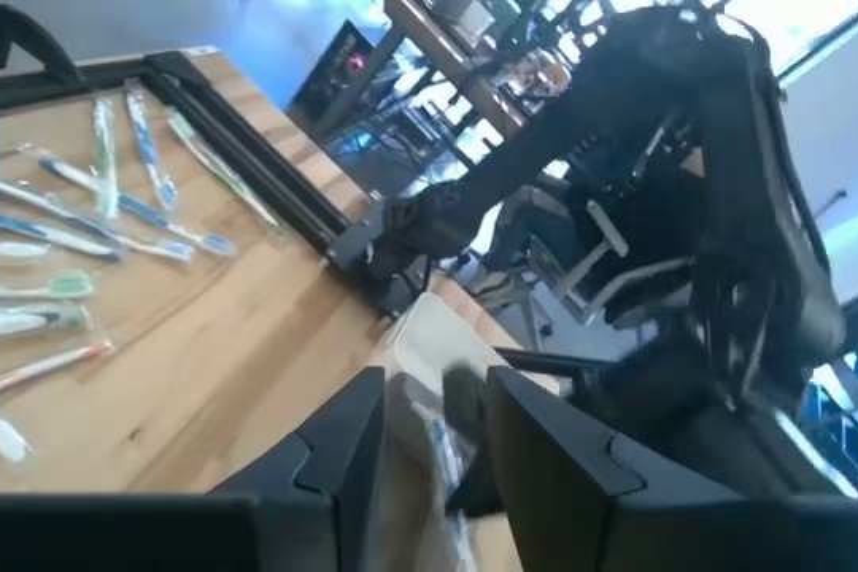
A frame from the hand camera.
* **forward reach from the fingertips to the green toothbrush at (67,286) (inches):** 11.3
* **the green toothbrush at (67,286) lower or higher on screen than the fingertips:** higher
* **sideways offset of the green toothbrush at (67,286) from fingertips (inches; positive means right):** -10.9
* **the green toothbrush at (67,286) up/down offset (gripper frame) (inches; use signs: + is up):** -3.2
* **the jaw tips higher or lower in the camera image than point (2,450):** higher
